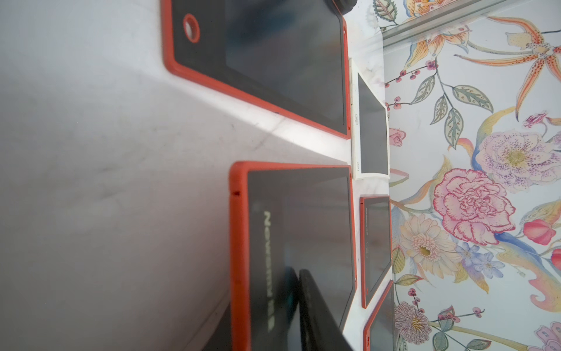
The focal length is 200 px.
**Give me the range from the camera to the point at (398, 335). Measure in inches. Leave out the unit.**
20.3

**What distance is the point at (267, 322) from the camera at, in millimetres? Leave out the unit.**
63

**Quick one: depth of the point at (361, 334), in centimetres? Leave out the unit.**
26.4

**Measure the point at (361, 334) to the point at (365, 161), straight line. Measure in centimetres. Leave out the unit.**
22.2

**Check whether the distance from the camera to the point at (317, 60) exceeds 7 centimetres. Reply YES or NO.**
YES

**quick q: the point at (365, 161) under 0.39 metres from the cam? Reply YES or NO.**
YES

